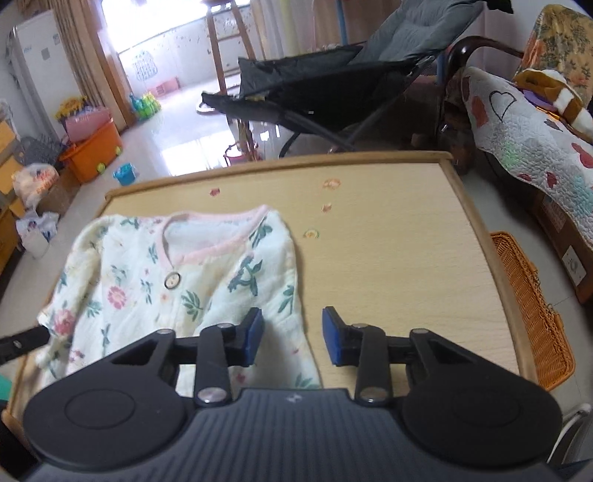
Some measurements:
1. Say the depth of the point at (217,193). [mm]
309 mm
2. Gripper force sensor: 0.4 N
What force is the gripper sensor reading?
0.4 N
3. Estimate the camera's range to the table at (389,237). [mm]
223 mm
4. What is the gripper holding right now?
The gripper isn't holding anything; its jaws are open and empty.
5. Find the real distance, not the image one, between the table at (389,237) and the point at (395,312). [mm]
71 mm
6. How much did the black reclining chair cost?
I can't tell the chair's price from the photo.
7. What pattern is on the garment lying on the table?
Pink flowers and green leaves
